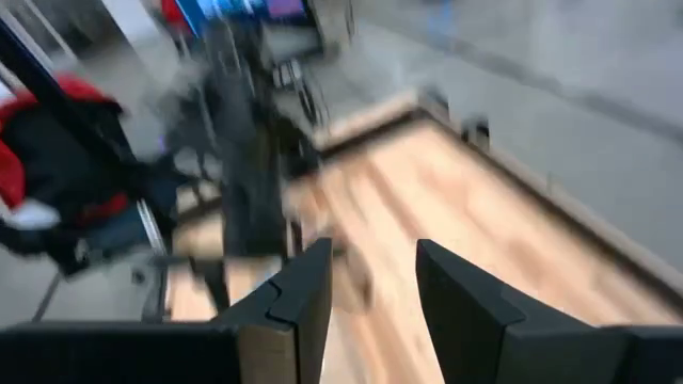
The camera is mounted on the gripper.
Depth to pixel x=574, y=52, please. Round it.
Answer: The camera is separated from pixel x=574, y=52 by 2.6 metres.
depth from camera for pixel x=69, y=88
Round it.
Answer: By my estimate, pixel x=69, y=88 is 1.6 metres from the camera.
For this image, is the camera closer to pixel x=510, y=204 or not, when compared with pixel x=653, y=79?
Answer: Yes
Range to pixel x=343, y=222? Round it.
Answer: The estimated depth of pixel x=343, y=222 from the camera is 0.7 metres.
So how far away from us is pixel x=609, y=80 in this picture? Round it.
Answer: The distance from the camera to pixel x=609, y=80 is 2.3 metres.
